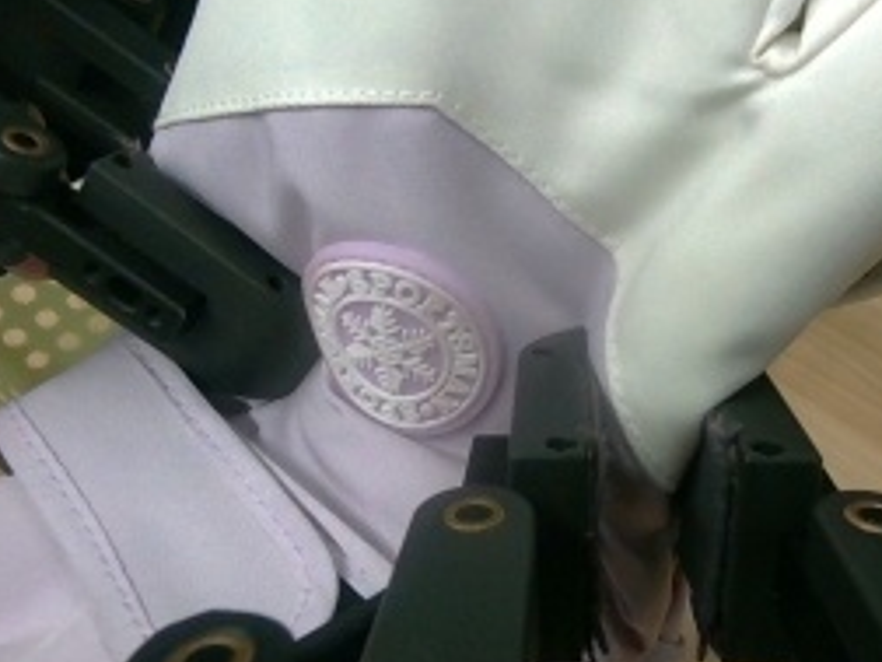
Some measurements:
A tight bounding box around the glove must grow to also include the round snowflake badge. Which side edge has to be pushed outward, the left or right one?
left

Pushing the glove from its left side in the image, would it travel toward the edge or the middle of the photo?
the edge

